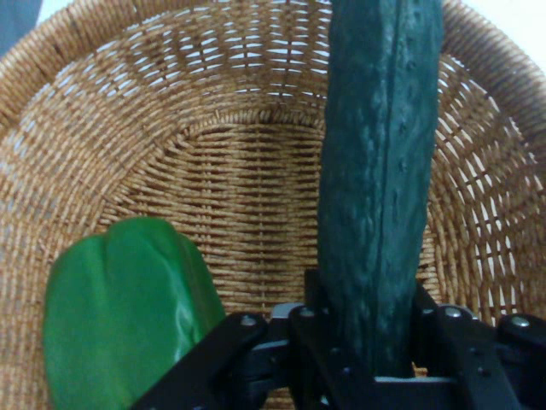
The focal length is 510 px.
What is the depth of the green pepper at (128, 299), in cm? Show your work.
Real size ~ 7.6 cm
Edges: (47, 377), (188, 243)
Apparent size = sqrt((188 - 47)**2 + (377 - 243)**2) = 195 px
Distance = focal length * real size / apparent size = 510 * 7.6 / 195 = 19.9 cm
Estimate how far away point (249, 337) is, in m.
0.128
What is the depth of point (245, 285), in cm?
25.8
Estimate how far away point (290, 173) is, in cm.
27.4
